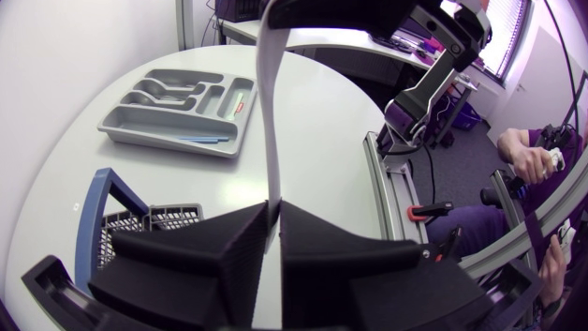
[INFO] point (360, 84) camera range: 212.3 cm.
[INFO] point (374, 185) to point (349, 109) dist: 26.8 cm.
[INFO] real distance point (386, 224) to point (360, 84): 210.5 cm.
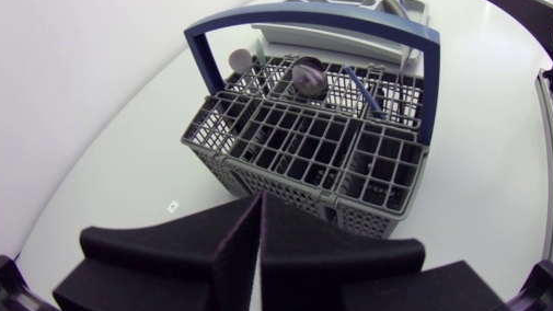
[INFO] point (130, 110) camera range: 53.7 cm.
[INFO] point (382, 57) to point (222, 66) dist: 34.4 cm.
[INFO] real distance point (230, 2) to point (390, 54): 60.6 cm.
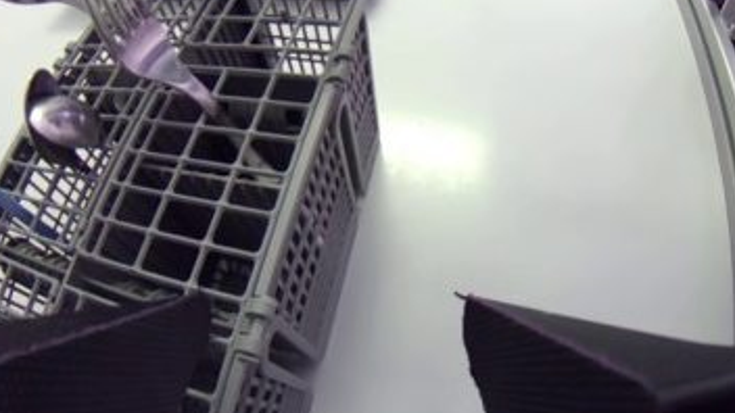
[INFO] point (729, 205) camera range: 24.8 cm.
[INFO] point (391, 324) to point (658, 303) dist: 15.6 cm.
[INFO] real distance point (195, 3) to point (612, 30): 31.8 cm.
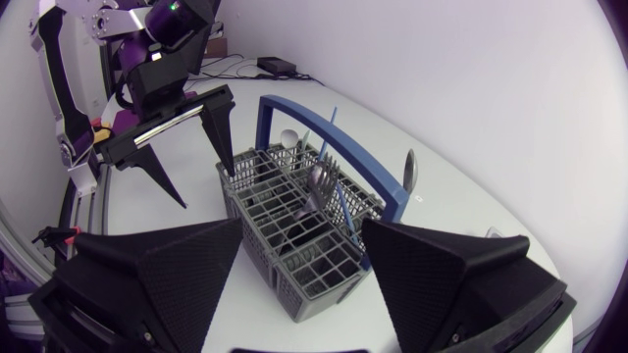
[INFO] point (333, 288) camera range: 17.3 cm.
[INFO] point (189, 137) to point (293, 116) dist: 44.1 cm.
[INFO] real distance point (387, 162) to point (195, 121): 56.6 cm.
